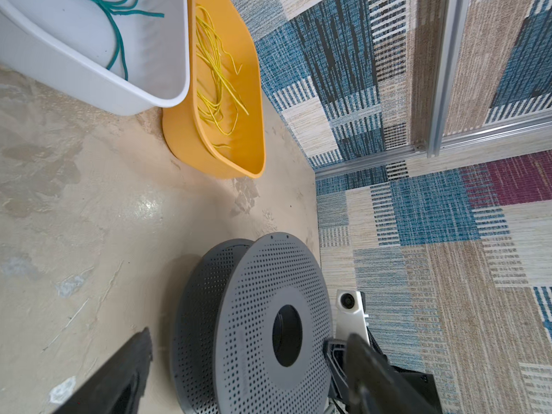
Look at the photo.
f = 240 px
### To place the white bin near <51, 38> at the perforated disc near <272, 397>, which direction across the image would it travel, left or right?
right

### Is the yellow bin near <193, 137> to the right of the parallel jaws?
no

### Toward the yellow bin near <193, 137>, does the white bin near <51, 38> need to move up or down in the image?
down

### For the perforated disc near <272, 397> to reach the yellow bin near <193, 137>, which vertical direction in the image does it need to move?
up

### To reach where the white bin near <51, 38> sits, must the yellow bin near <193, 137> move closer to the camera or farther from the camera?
closer

